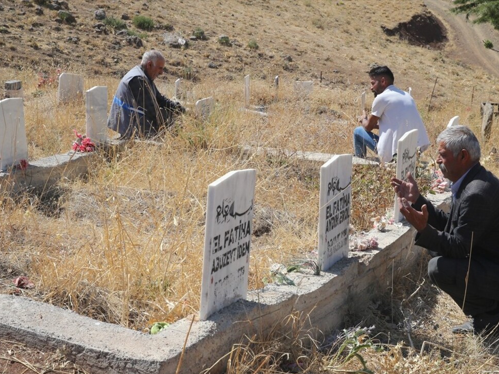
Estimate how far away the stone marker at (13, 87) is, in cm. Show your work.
Edge pixels: (4, 89), (23, 89)
Real size across the view: about 30.1 cm
Size in the image = 23 - 4 = 19 px
Focal length: about 660 px
Depth = focal length * real size / size in the image = 660 * 30.1 / 19 = 1045.6 cm
